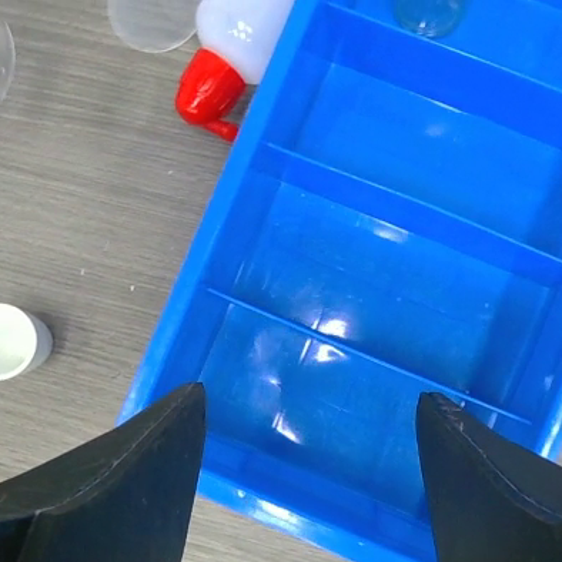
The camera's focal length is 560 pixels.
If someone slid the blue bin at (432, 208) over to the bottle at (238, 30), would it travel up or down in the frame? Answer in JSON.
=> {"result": "up"}
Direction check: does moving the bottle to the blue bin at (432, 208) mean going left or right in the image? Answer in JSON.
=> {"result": "right"}
